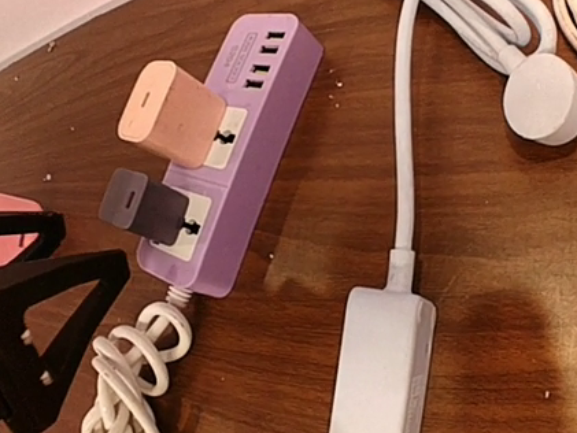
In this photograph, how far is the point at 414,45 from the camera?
0.765ft

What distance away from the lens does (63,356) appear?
167 mm

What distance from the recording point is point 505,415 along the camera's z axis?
0.543 ft

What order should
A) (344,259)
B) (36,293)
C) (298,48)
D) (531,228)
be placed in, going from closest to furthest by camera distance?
(36,293), (531,228), (344,259), (298,48)

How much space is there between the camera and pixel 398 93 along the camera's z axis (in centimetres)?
20.0

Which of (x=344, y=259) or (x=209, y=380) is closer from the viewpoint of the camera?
(x=344, y=259)

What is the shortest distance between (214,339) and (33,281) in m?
0.121

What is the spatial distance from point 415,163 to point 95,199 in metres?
0.239

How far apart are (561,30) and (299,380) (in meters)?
0.220

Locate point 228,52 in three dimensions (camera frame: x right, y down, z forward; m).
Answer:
(-0.036, -0.094, 0.256)

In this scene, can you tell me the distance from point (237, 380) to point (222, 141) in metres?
0.125

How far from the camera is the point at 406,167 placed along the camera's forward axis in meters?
0.195

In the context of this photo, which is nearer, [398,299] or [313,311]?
[398,299]

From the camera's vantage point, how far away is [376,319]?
163 mm

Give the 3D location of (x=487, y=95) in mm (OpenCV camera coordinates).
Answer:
(95, -60, 206)

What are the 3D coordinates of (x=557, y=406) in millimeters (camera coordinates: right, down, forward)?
(108, 77, 156)

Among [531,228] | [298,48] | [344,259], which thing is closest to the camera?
[531,228]

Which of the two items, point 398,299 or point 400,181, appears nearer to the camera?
point 398,299

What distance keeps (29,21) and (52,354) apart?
0.481 metres

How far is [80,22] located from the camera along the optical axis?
0.444 metres

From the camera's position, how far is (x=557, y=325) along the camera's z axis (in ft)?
0.541

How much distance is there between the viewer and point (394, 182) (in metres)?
0.219

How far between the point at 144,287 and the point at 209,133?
0.110m
